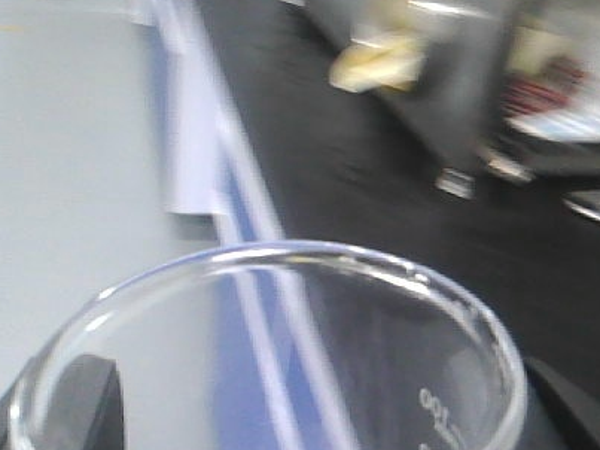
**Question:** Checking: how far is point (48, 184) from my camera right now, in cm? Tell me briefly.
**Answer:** Roughly 205.5 cm from the viewpoint.

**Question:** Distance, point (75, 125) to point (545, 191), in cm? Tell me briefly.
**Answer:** About 188.1 cm, straight-line.

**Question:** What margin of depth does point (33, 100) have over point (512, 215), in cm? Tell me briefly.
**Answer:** Something like 171.6 cm.

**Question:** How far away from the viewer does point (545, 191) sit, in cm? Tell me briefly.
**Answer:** 81.4 cm, roughly.

